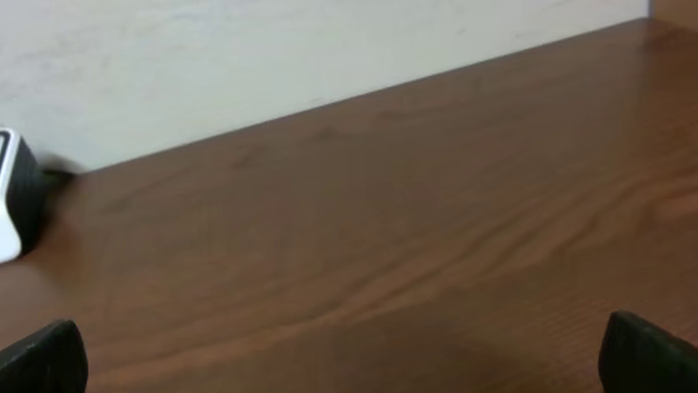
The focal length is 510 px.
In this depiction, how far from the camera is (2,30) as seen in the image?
0.487 meters

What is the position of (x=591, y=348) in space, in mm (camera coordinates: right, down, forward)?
(128, 80, 275)

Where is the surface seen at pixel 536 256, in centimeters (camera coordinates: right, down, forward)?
(12.2, 3.9, 33.7)

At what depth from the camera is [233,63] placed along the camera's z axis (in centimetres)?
55.6

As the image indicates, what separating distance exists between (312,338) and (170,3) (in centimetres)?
38.0

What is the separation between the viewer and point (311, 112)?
0.595m

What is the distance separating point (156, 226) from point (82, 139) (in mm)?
187

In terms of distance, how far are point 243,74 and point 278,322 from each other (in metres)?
0.327

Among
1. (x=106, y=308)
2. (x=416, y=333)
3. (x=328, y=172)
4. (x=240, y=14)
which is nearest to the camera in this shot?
(x=416, y=333)

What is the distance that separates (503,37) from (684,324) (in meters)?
0.427

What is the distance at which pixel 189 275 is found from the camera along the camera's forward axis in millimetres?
387

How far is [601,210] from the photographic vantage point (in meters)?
0.362

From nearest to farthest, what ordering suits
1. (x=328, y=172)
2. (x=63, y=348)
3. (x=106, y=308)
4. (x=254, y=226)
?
(x=63, y=348) < (x=106, y=308) < (x=254, y=226) < (x=328, y=172)

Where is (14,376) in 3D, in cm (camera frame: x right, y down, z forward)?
(-4.9, 2.6, 7.4)

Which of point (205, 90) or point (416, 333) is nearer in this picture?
point (416, 333)

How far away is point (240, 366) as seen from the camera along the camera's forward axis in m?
0.307

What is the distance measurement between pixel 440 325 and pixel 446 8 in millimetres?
405

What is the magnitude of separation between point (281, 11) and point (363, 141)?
0.557 feet

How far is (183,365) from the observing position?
31.7 cm

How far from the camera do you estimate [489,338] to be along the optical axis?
0.292 metres

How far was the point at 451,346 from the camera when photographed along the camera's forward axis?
292mm

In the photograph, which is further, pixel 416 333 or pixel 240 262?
pixel 240 262

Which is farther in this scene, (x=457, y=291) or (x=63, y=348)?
(x=457, y=291)
